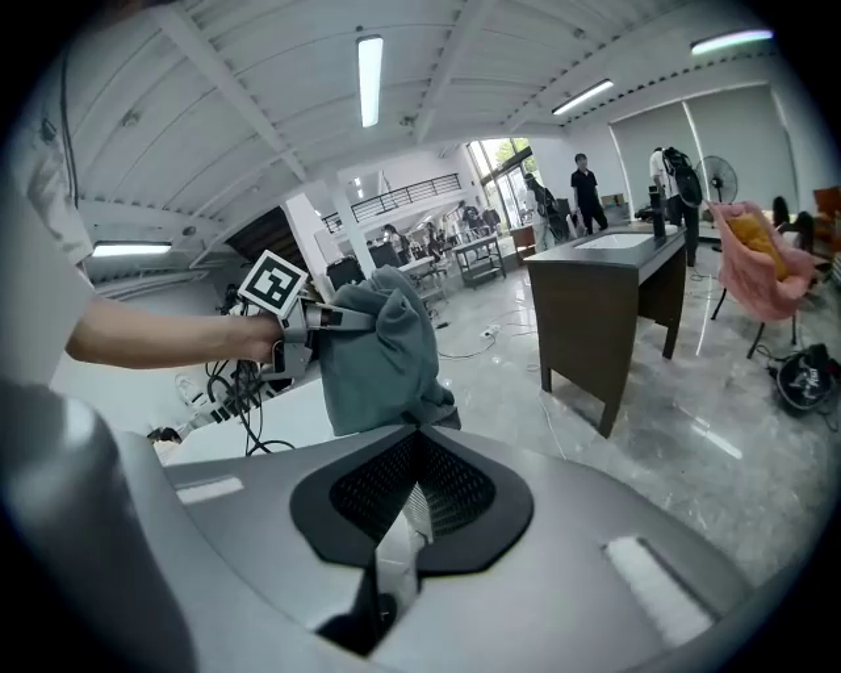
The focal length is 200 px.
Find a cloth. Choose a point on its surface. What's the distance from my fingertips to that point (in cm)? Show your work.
Where the fingertips would meet: pixel (408, 424), depth ≈ 10.7 cm
Cloth: pixel (377, 377), depth ≈ 27.0 cm
Forward = object depth − fingertip depth = 27.0 − 10.7 = 16.3 cm
Right of the fingertips ≈ -5.3 cm
Down from the fingertips ≈ 1.3 cm
Straight-line distance = √(forward² + right² + down²) = √(16.3² + (-5.3)² + 1.3²) = 17.2 cm
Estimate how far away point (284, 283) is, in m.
0.21
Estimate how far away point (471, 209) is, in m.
4.25
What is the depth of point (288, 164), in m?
1.78
